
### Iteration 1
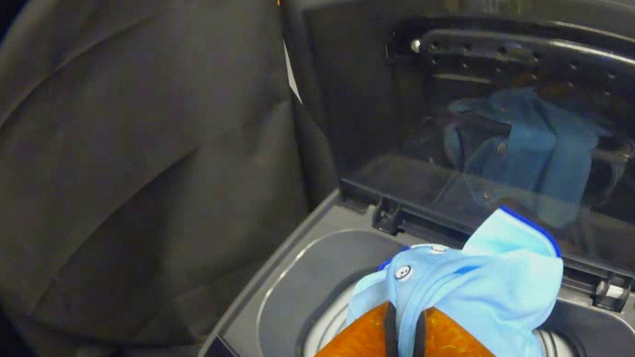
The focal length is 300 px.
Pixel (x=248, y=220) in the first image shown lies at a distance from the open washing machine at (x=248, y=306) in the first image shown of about 0.444 metres.

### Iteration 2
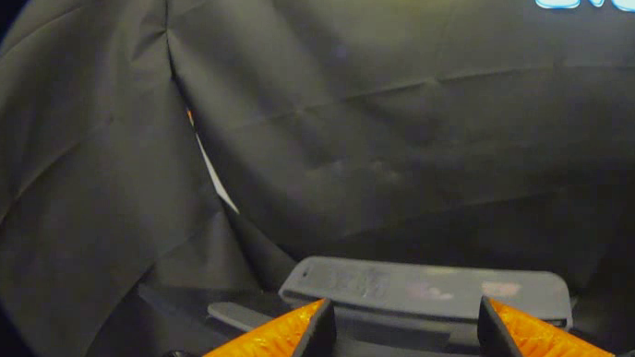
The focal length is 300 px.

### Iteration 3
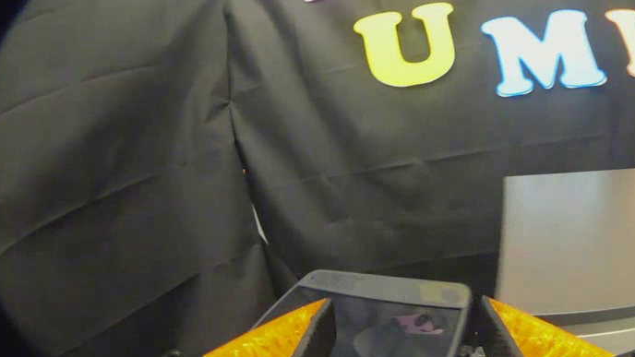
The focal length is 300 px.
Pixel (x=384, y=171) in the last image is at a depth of 0.953 metres.

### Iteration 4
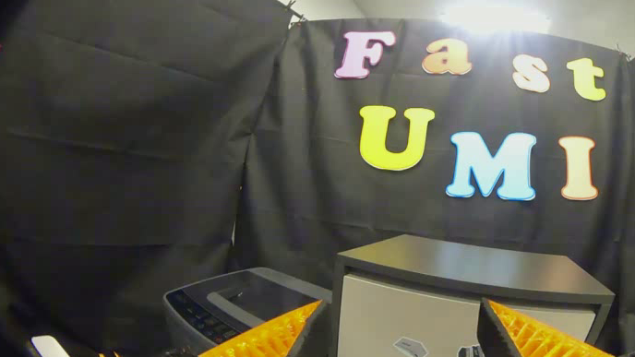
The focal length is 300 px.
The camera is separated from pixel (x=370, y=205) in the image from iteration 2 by 0.797 metres.
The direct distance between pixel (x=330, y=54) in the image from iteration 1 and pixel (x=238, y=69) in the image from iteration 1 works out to 0.456 metres.
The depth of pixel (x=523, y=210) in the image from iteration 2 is 0.676 metres.
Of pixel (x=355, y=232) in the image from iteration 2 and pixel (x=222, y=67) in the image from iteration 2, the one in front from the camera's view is pixel (x=222, y=67) in the image from iteration 2.
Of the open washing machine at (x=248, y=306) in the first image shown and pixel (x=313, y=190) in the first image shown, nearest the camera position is the open washing machine at (x=248, y=306) in the first image shown.
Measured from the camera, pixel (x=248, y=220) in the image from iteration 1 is 0.738 metres away.
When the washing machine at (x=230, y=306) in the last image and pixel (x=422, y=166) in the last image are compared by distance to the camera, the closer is the washing machine at (x=230, y=306) in the last image.
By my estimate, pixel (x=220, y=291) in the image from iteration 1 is 0.737 metres from the camera.
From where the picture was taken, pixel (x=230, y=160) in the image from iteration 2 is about 0.770 metres away.
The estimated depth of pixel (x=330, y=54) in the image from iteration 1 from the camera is 0.227 metres.
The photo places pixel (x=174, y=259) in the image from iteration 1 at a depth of 0.653 metres.
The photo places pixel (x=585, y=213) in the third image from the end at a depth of 0.597 metres.
